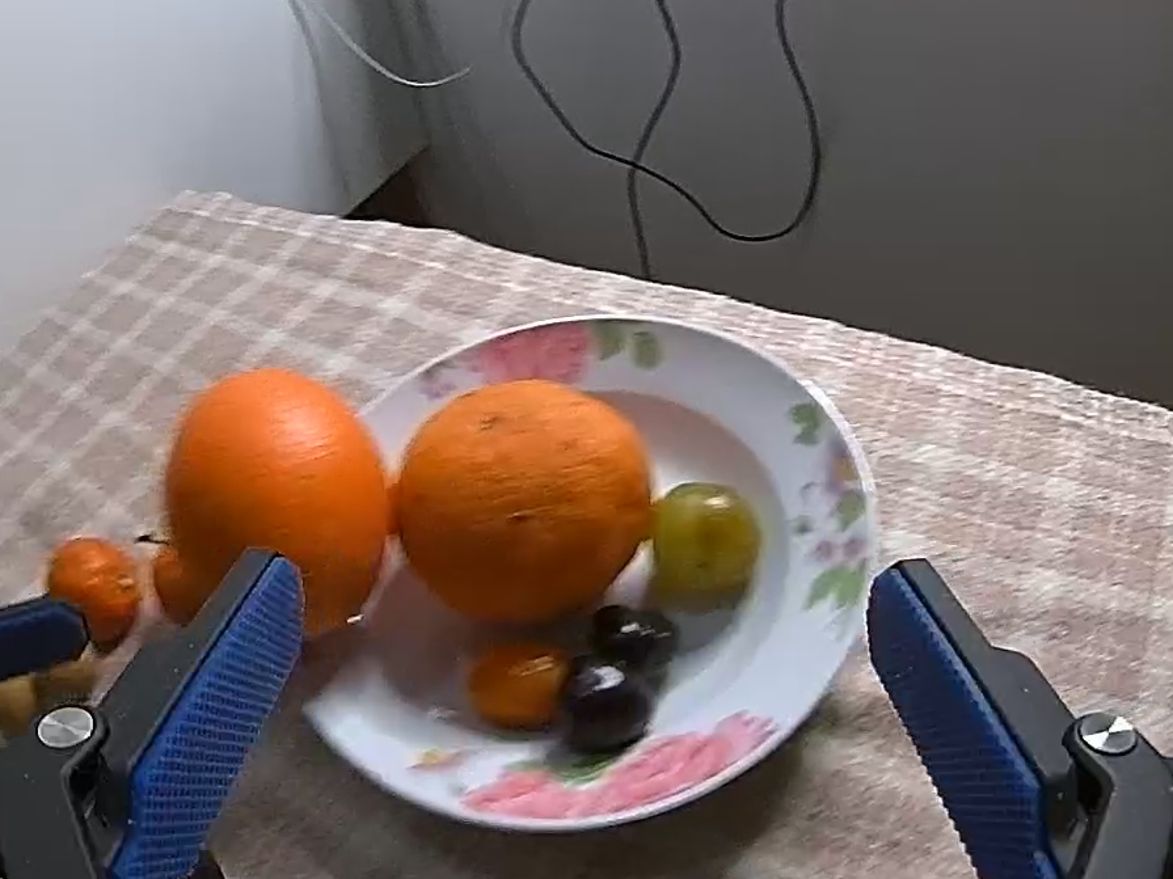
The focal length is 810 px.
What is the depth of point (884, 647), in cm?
10.7
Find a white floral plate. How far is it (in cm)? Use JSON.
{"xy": [716, 409], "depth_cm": 26.5}
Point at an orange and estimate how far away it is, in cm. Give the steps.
Position in the image: (526, 491)
Edge pixels: (396, 502), (650, 502)
Size in pixels = 650 - 396 = 254 px
Physical size ≈ 6.9 cm
Depth = focal length × physical size / size in pixels = 810 × 6.9 / 254 = 22.0 cm
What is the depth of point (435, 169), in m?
0.78
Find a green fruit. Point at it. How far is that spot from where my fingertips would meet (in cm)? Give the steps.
Where the fingertips would meet: at (586, 570), depth ≈ 12.9 cm
Green fruit: at (708, 539), depth ≈ 21.8 cm
Forward = object depth - fingertip depth = 21.8 - 12.9 = 8.9 cm
Right of the fingertips ≈ 3.5 cm
Down from the fingertips ≈ 1.7 cm
Distance = √(forward² + right² + down²) = √(8.9² + 3.5² + 1.7²) = 9.7 cm
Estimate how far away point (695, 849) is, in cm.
18.0
